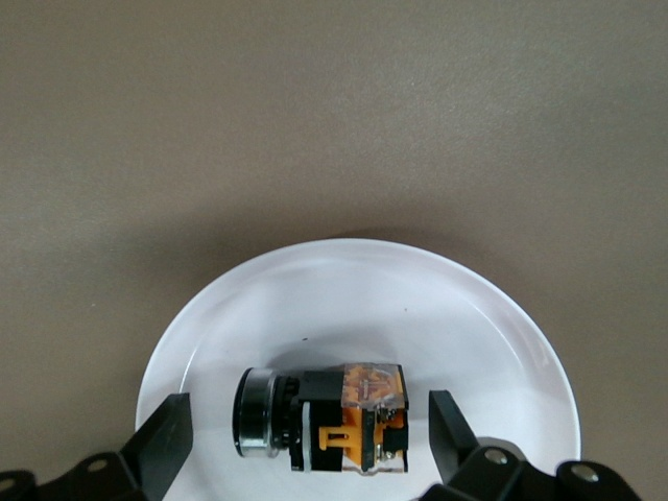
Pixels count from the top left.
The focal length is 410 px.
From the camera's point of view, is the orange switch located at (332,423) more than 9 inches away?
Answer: No
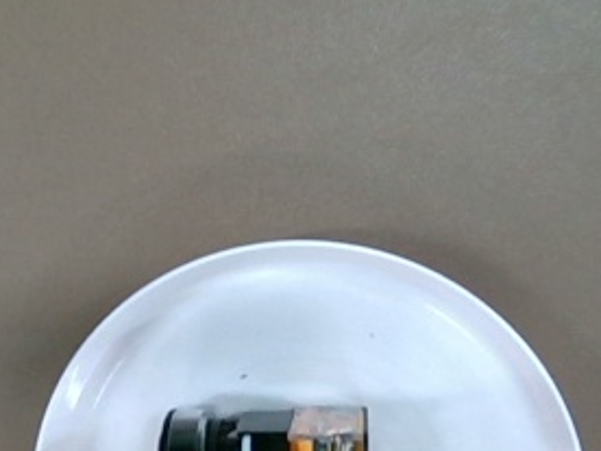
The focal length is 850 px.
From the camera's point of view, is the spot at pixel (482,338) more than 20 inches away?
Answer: No
